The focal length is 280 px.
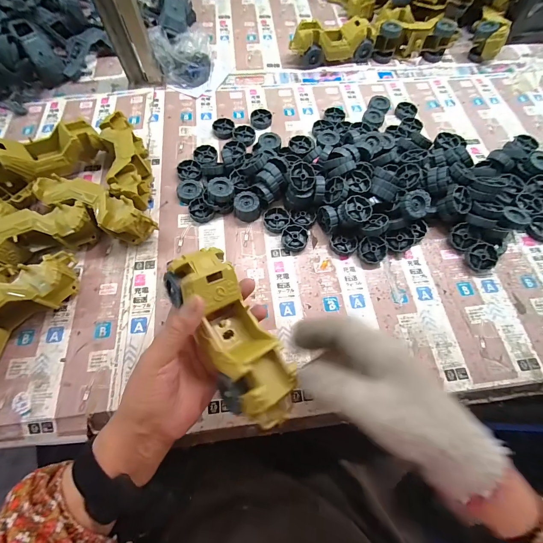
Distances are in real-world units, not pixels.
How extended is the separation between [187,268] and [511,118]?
664mm

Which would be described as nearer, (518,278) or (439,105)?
(518,278)

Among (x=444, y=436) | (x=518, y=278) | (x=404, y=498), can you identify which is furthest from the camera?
(x=518, y=278)

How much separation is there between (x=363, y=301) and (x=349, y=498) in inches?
9.71

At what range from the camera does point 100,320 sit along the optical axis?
36.1 cm

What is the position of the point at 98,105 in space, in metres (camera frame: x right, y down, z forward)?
(-0.326, -0.314, 0.530)

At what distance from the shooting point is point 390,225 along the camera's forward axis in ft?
1.326

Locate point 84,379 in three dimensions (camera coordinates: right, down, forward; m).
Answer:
(-0.222, 0.129, 0.334)

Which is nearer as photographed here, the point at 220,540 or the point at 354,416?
the point at 354,416

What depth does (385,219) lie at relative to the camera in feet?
1.293

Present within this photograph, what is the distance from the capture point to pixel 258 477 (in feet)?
1.162

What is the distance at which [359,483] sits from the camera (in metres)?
0.363

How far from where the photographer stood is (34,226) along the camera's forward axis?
358 millimetres

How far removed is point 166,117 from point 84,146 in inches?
6.09

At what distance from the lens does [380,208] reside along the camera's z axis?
0.409 meters

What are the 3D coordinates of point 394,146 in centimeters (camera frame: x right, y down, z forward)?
(20.3, -20.7, 46.4)

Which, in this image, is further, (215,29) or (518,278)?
(215,29)

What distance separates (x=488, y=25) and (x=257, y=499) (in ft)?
3.057

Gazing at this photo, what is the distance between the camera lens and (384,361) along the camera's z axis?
8.89 inches

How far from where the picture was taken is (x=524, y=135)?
504 mm

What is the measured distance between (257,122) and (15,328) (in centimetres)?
47.8

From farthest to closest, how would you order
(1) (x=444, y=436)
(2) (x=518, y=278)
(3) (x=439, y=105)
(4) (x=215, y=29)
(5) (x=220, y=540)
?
(4) (x=215, y=29) → (3) (x=439, y=105) → (2) (x=518, y=278) → (5) (x=220, y=540) → (1) (x=444, y=436)

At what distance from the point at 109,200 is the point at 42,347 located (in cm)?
20.3
